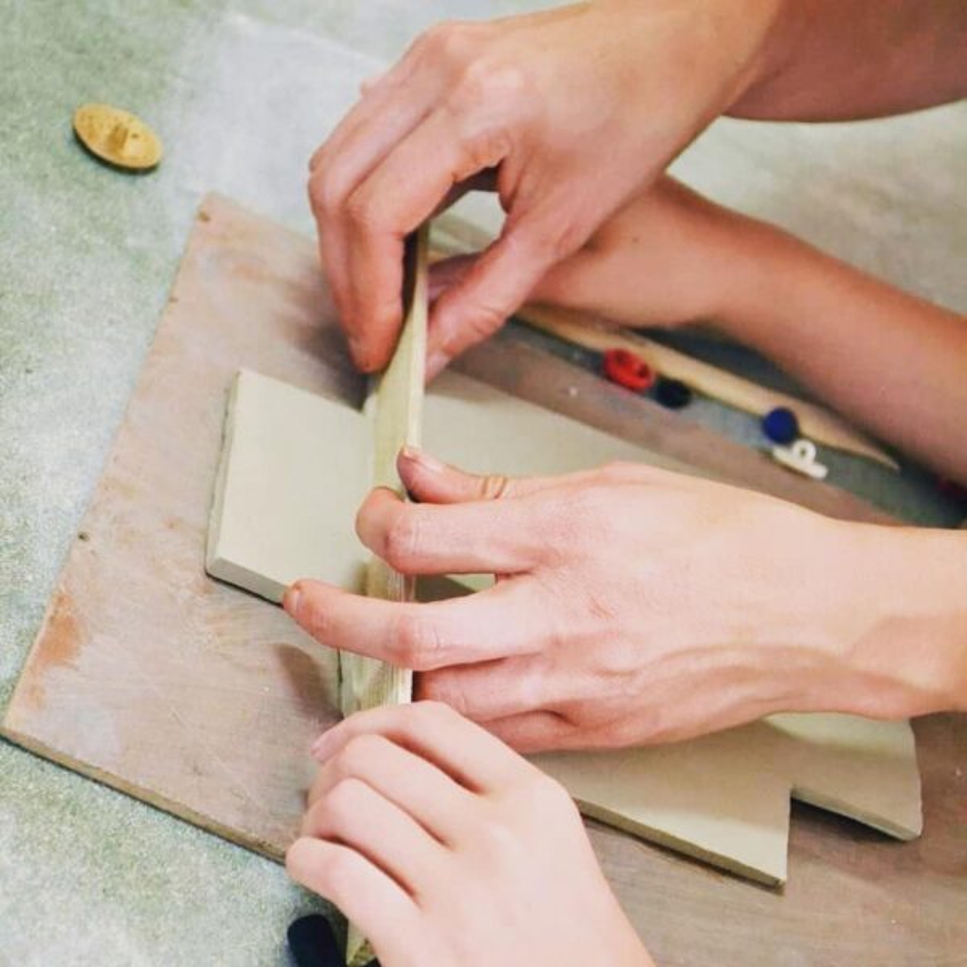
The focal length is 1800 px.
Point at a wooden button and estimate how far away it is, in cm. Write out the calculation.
Pixel: (116, 137)
Endpoints: (74, 113), (160, 160)
Apparent size = √((160 − 74)² + (160 − 113)²) = 98 px
Real size ≈ 3.3 cm
Distance = focal length × real size / apparent size = 1800 × 3.3 / 98 = 60.6 cm
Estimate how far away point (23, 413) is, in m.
0.529
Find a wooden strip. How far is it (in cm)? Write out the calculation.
Pixel: (389, 440)
Endpoints: (369, 706), (418, 232)
Apparent size = √((418 − 369)² + (706 − 232)²) = 477 px
Real size ≈ 13.5 cm
Distance = focal length × real size / apparent size = 1800 × 13.5 / 477 = 50.9 cm
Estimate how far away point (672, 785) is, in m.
0.498
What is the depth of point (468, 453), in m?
0.554
